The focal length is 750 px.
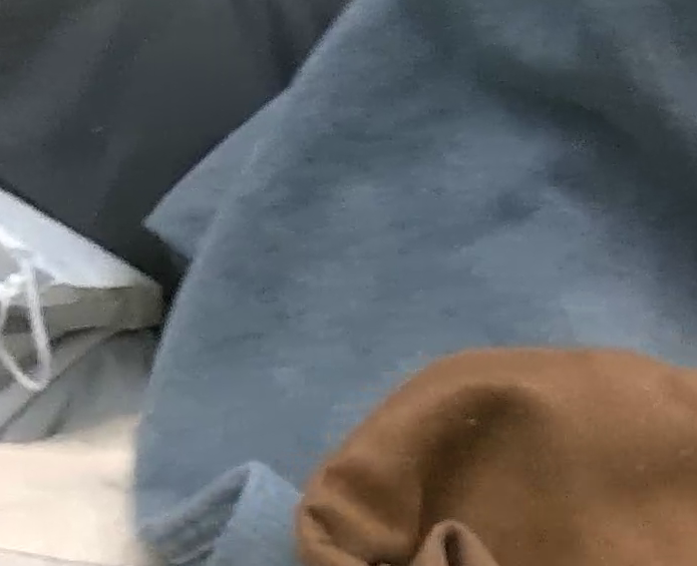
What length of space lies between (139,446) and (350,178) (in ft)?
0.382

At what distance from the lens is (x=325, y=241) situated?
0.236 m

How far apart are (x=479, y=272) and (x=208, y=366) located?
3.72 inches

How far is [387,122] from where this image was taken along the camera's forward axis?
22.9 cm

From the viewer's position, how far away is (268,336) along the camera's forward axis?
9.46 inches

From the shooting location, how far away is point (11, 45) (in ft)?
0.828

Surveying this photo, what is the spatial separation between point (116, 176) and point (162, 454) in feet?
0.363

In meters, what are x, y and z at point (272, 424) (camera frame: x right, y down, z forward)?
(-0.024, 0.044, 0.232)

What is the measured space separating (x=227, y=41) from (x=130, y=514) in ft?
0.591

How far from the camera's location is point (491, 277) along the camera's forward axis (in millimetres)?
219

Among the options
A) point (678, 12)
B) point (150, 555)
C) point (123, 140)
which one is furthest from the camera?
point (123, 140)

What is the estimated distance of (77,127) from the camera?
0.269 metres

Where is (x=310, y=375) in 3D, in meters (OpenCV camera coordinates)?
(-0.012, 0.029, 0.232)

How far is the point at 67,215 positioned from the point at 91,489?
4.25 inches

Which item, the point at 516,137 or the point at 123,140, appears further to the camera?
the point at 123,140

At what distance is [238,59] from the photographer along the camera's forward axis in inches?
11.25

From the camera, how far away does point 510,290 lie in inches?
8.50

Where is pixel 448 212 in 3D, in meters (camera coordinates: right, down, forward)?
(0.030, -0.022, 0.225)

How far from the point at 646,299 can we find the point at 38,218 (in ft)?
0.719

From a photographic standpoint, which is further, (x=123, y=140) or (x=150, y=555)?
(x=123, y=140)

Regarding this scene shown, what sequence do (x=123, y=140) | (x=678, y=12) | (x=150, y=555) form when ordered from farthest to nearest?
(x=123, y=140) > (x=150, y=555) > (x=678, y=12)

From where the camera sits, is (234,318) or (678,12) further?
(234,318)

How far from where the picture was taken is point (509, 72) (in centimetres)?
21.1
